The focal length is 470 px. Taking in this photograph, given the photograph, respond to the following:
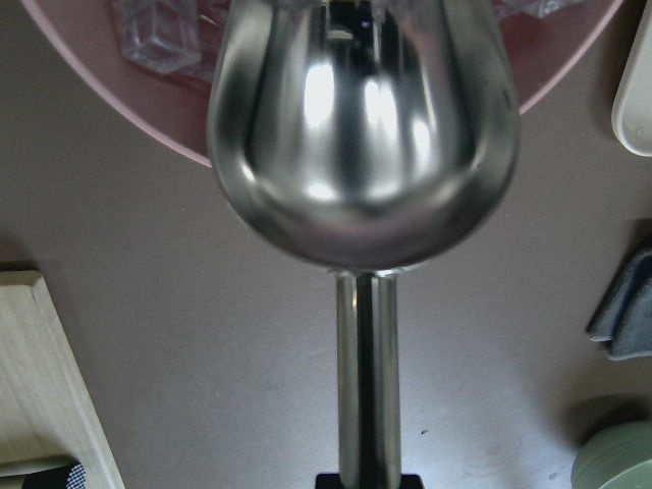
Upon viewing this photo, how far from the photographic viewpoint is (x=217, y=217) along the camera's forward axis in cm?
28.8

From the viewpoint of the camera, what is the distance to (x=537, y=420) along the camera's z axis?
0.447 meters

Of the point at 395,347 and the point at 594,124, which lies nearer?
the point at 395,347

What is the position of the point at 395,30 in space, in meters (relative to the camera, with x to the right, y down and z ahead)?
(0.015, -0.047, 0.104)

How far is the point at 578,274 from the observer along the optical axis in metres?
0.353

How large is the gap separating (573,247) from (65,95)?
1.098 ft

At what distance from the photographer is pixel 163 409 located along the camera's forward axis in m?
0.370

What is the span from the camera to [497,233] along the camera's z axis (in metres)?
0.323

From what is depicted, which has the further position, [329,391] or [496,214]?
[329,391]

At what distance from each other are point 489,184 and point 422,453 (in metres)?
0.400

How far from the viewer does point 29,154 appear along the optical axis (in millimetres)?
253

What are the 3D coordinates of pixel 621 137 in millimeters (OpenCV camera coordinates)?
(177, -64, 282)

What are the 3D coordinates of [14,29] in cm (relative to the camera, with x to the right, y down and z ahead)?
(-14.7, -10.1, 22.1)

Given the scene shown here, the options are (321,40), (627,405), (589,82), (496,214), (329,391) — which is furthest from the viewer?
(627,405)

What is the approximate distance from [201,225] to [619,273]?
1.021 ft

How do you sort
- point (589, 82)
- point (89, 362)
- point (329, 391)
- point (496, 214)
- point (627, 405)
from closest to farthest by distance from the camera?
point (589, 82) → point (496, 214) → point (89, 362) → point (329, 391) → point (627, 405)

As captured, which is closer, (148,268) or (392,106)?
(392,106)

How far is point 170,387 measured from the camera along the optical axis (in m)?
0.359

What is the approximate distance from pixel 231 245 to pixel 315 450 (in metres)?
0.230

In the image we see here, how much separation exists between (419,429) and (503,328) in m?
0.129

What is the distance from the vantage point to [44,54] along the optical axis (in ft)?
0.749

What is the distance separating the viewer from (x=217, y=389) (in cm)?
36.7

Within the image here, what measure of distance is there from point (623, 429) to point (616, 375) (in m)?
0.058
